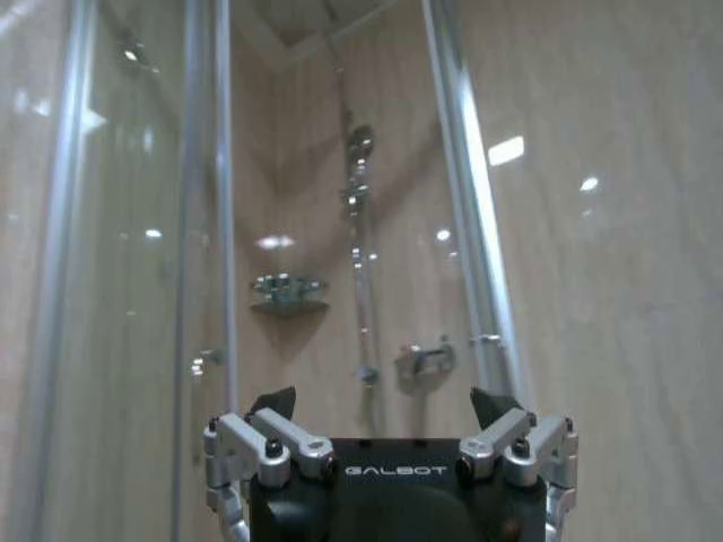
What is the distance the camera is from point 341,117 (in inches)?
60.04

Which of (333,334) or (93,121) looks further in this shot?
(333,334)

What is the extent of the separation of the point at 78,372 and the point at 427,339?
92.9 centimetres

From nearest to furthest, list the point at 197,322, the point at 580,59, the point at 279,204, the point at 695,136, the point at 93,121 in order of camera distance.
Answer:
the point at 197,322
the point at 93,121
the point at 695,136
the point at 580,59
the point at 279,204

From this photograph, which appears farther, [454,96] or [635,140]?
[635,140]

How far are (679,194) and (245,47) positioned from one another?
5.190 feet

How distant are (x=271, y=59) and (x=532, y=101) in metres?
1.132

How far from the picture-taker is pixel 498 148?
4.086ft

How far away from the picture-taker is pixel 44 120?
840 mm

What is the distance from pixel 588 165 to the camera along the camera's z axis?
3.694ft

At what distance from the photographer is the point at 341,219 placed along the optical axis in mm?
1441

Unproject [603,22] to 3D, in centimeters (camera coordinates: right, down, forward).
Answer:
(77.5, -61.6, 118.0)

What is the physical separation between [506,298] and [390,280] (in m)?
0.397

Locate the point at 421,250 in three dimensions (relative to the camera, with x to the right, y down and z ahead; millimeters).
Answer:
(205, -71, 1296)

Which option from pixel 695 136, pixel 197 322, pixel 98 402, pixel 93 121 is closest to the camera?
pixel 197 322

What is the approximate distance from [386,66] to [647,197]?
0.963 meters

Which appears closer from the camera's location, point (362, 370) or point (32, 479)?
point (32, 479)

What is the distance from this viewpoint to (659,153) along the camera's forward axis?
1.057 meters

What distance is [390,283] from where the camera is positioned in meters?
1.320

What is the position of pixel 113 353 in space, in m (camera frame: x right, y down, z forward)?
(-0.539, 0.125, 0.792)

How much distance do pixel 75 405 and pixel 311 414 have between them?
0.745 metres

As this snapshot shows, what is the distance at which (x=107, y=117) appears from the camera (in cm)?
92.0

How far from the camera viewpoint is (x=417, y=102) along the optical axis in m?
1.400
